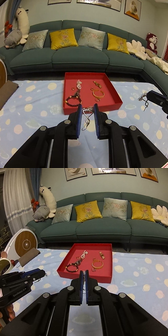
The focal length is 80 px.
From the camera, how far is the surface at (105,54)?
About 39.6 in.
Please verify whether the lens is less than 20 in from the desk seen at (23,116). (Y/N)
Y.
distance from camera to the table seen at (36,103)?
About 12.3 in.
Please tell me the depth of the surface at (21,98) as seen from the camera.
About 12.3 in.
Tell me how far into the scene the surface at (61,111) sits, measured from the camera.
About 11.8 in.
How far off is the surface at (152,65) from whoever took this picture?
About 39.2 in.
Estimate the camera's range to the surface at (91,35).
About 44.3 in.
